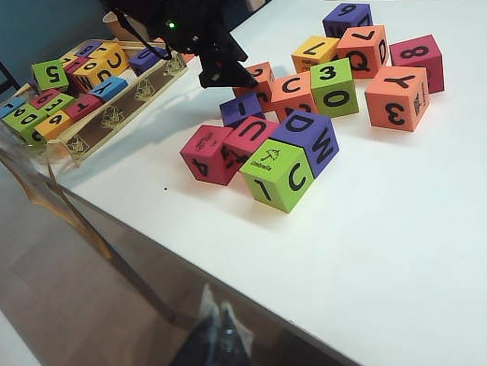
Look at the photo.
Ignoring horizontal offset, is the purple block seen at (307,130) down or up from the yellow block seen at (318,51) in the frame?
down
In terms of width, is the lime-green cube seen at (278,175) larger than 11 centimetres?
no
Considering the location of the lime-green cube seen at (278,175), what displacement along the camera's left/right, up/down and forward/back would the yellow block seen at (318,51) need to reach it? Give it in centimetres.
6.1 centimetres left, 15.9 centimetres down and 15.1 centimetres back
